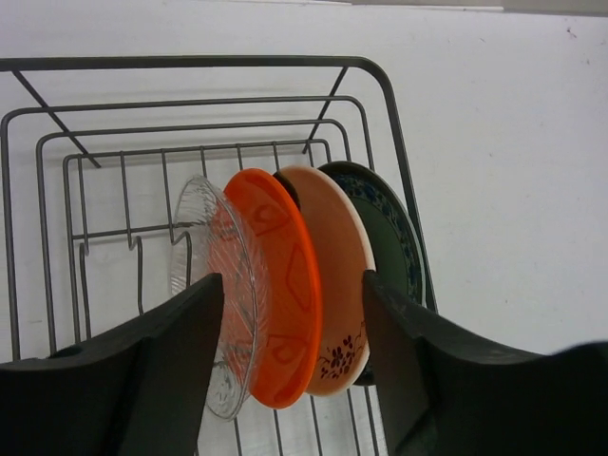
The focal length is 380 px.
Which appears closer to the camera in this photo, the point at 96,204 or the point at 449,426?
the point at 449,426

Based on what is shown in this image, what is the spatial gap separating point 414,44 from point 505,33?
0.407 feet

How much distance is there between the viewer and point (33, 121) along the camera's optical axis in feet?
0.977

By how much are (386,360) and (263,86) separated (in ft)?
0.988

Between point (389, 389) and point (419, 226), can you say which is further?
point (419, 226)

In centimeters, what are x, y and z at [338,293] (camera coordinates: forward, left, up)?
(21.4, -1.9, -3.5)

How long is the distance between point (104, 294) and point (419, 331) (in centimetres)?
27.7

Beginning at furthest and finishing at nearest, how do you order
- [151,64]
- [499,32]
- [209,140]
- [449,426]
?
[499,32] > [209,140] > [151,64] > [449,426]

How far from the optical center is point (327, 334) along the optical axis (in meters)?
0.219

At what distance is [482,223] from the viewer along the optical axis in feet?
1.255

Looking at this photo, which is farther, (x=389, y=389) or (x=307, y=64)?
(x=307, y=64)

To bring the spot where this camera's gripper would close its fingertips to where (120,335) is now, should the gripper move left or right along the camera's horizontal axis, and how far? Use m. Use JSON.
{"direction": "left", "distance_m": 0.038}

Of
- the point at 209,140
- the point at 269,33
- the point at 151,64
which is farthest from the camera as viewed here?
the point at 269,33

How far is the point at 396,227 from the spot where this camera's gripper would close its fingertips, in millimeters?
96

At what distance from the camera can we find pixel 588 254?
1.343 feet

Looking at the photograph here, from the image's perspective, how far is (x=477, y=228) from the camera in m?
0.380

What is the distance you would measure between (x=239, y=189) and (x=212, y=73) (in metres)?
0.153

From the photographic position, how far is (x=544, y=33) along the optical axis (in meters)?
0.445

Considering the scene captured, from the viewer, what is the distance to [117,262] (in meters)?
0.296

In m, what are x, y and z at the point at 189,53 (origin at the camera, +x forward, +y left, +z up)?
(0.337, 0.105, 0.160)

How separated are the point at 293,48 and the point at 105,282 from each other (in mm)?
270

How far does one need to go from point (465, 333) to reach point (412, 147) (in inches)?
12.61

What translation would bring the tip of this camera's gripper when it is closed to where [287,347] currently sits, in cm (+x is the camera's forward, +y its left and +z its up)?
(6.5, 0.5, -4.7)

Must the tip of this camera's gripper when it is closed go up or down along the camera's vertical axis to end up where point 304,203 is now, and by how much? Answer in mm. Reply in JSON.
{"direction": "up", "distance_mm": 36}

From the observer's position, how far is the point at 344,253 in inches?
8.28

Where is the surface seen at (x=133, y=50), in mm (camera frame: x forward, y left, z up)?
(326, 151, 158)

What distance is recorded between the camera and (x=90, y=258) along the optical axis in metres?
0.292
